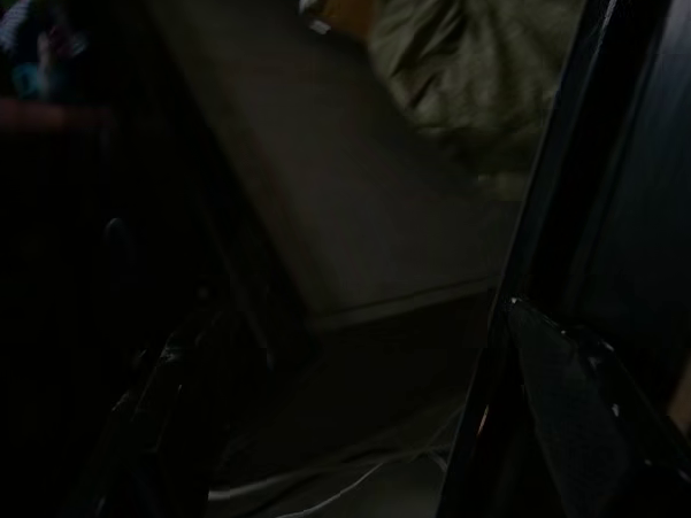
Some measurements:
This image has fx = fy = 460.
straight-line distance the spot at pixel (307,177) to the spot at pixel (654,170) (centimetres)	47
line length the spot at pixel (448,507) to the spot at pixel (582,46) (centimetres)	12
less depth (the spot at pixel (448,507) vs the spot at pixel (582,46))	spot at pixel (582,46)
